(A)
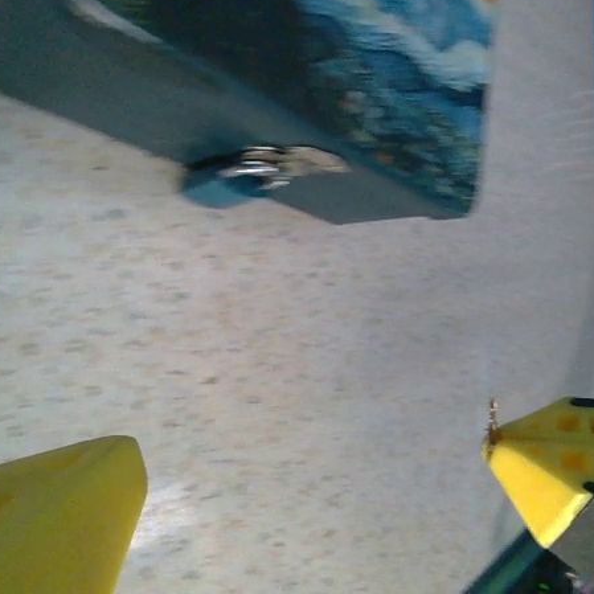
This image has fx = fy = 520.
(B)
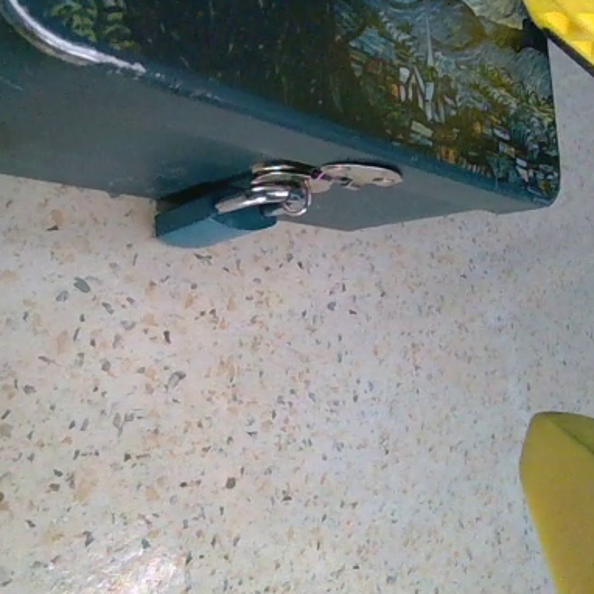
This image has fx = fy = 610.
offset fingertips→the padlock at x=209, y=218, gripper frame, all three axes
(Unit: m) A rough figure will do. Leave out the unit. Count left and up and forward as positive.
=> +0.01, +0.00, +0.07
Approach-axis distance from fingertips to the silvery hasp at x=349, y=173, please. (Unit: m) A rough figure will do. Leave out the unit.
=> 0.06
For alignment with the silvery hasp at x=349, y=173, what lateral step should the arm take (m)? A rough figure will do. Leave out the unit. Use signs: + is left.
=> -0.02
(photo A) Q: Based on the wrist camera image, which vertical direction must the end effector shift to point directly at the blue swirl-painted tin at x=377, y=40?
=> up
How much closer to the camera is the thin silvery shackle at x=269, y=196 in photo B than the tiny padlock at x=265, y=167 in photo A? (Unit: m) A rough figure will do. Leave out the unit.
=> 0.03
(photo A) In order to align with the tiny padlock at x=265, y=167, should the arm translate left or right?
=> left
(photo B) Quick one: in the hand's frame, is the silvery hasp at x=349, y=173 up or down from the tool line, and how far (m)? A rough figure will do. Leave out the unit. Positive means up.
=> +0.02
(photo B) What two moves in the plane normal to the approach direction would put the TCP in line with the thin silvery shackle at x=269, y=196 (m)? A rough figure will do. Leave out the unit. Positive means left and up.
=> +0.00, +0.01
